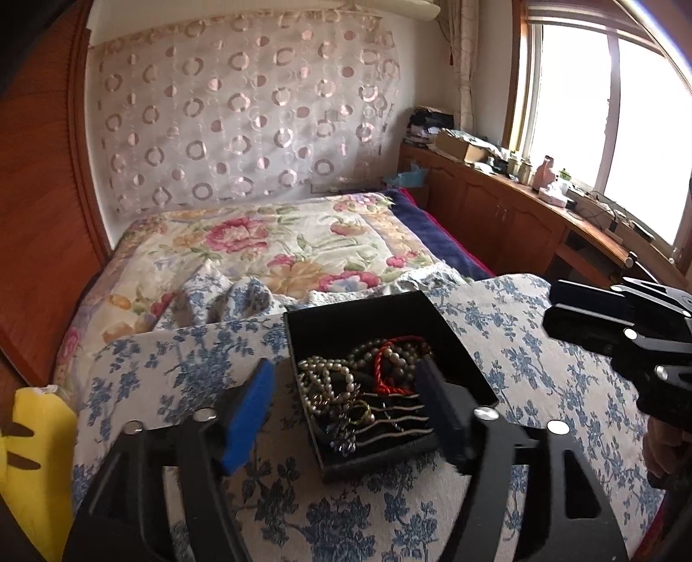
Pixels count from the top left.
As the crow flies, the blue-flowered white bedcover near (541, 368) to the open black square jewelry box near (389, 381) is 195 mm.
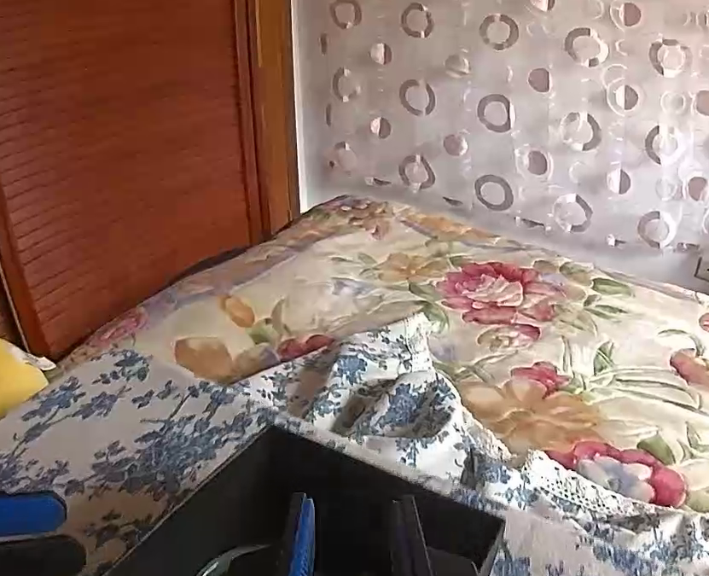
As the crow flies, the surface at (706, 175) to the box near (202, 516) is 1966 mm.
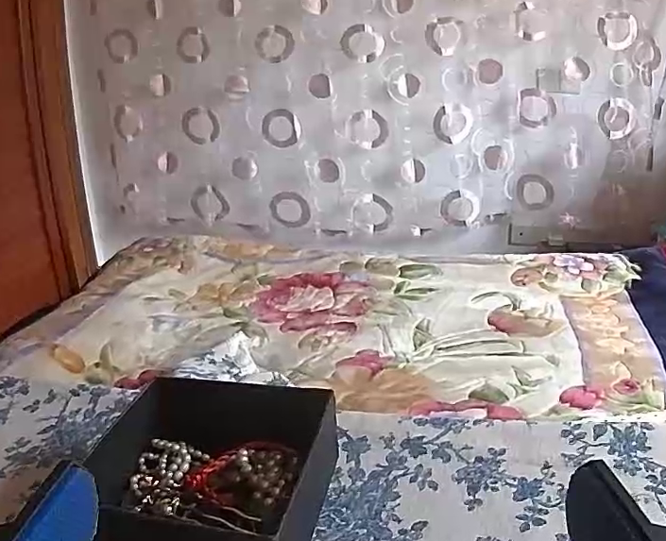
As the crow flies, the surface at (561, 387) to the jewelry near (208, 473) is 746 mm.
